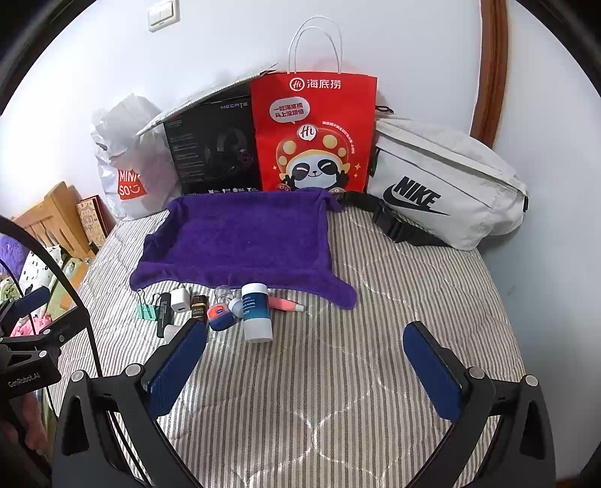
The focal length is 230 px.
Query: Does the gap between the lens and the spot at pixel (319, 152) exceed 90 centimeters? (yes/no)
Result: No.
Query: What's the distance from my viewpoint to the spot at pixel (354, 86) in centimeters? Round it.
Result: 33 centimeters.
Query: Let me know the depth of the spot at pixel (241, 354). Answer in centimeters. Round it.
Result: 28 centimeters.
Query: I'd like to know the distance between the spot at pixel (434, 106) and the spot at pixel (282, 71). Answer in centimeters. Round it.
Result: 36 centimeters.
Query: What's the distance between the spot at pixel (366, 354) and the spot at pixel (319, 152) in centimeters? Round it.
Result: 37 centimeters.
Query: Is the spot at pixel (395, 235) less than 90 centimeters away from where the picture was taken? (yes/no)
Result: Yes.
